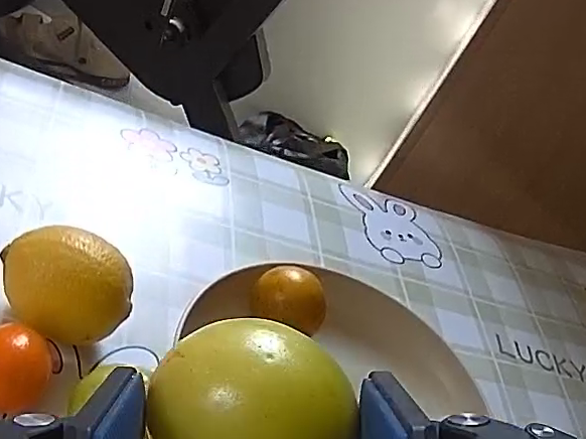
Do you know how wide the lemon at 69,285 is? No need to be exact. About 6 cm.
